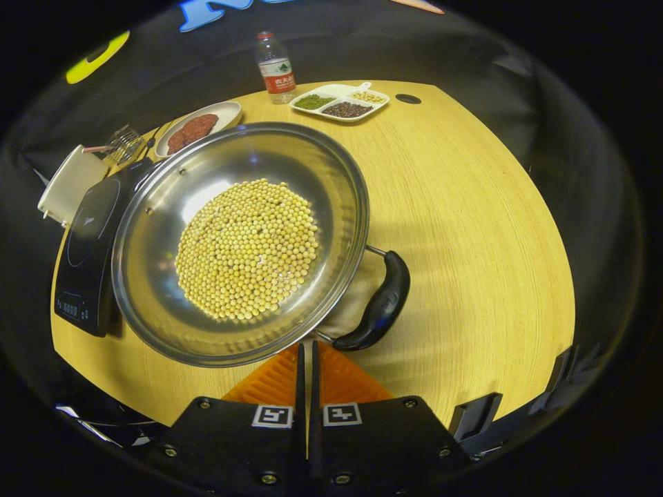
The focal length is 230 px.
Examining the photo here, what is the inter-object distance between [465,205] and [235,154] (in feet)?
0.939

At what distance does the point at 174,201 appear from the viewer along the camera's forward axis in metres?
0.220

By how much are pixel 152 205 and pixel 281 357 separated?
25.2cm

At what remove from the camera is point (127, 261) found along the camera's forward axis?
169 millimetres

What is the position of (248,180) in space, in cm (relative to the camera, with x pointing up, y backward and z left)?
(9.4, -24.0, 9.7)

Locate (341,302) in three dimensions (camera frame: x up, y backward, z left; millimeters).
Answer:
(-55, -194, -10)

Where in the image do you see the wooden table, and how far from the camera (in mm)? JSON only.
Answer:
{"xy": [469, 228], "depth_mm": 215}

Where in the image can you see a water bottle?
(276, 65)

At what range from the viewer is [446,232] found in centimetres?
21.5

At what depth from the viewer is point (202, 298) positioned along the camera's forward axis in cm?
18.9

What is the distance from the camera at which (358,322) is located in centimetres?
18.4

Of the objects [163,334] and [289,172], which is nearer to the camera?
[163,334]

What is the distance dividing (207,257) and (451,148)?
376 mm

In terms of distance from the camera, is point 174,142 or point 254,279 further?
point 174,142

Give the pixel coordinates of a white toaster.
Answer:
(65, 183)

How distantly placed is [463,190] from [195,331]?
345mm

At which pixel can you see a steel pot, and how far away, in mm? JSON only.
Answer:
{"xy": [152, 228], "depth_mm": 203}

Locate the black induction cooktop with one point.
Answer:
[86,248]

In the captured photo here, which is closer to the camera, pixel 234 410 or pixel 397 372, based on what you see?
pixel 234 410

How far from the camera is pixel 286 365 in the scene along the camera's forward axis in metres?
0.108

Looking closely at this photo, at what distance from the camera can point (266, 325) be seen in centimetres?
17.0

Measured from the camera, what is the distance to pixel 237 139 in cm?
21.7
